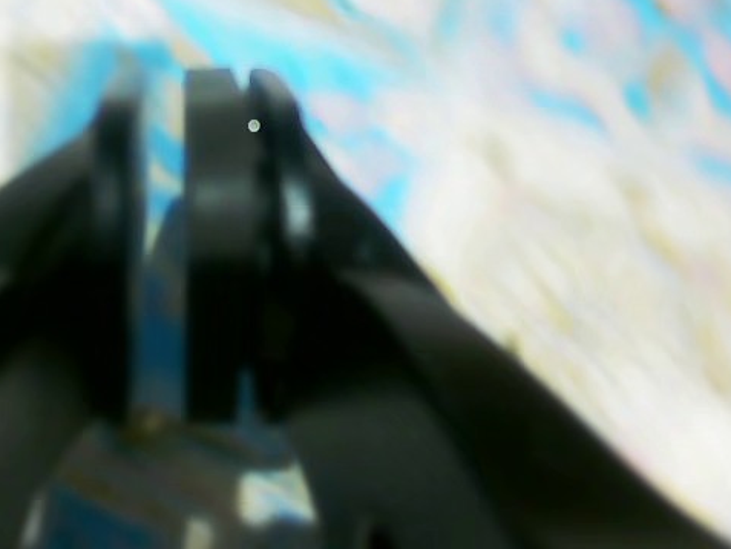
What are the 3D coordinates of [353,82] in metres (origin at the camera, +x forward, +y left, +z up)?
(0.183, 0.003, 0.043)

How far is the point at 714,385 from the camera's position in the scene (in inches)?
7.80

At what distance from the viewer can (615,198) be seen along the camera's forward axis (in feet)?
0.63

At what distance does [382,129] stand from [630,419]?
8.0cm

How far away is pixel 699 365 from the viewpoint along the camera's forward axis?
19.7 cm

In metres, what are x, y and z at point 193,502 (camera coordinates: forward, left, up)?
(0.184, 0.038, -0.049)

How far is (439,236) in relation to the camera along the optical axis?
187mm

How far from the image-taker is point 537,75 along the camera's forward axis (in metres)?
0.19

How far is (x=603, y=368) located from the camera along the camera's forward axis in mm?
194

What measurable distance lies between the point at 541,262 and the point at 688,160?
3.9 cm

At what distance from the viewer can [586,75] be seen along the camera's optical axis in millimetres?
190

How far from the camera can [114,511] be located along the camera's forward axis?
182 mm

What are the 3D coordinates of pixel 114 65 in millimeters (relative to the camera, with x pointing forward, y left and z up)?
(176, 56, 47)

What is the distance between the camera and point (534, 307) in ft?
0.63
